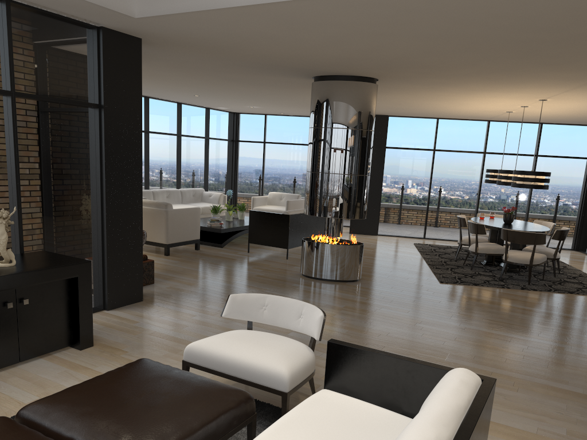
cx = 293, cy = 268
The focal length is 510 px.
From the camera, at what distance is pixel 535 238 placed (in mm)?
7392

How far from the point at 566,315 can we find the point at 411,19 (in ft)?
13.4

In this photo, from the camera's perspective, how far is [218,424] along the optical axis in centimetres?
239

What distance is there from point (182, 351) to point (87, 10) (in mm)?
2920

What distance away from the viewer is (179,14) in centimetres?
409

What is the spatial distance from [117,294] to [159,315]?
0.54 meters

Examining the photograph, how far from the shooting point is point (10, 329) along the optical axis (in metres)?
3.70

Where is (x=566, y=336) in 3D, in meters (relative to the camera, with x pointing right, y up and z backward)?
(2.86, -0.71, -5.30)

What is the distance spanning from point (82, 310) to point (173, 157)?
790cm

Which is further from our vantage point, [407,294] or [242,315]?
[407,294]

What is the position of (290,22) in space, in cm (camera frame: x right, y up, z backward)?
(-2, 202, -415)

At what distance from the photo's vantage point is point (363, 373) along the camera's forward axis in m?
2.50

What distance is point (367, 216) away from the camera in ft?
38.9

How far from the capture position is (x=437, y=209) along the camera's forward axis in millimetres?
11708

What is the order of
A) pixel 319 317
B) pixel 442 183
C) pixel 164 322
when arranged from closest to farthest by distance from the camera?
pixel 319 317 < pixel 164 322 < pixel 442 183

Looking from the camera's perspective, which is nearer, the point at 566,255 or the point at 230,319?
the point at 230,319

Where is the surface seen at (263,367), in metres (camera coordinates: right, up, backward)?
(-0.18, -0.59, -3.02)

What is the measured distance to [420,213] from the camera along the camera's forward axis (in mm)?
11778

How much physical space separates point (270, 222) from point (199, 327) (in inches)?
154

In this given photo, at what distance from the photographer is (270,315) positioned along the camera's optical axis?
143 inches

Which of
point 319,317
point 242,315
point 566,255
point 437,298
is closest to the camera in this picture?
point 319,317

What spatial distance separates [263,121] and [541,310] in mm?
8912

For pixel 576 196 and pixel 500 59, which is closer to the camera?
pixel 500 59
